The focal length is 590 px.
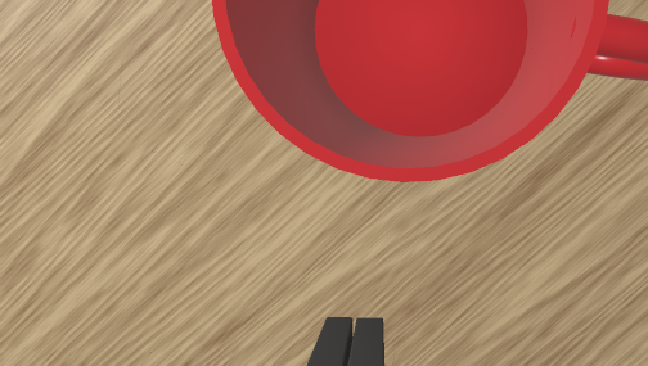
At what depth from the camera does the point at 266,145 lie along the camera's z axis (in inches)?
9.10

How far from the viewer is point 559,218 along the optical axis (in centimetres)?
21.4

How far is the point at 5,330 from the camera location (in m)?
0.263

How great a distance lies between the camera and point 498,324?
0.224m

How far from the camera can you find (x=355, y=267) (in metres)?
0.232

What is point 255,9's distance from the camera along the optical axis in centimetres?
14.7

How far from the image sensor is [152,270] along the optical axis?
247mm
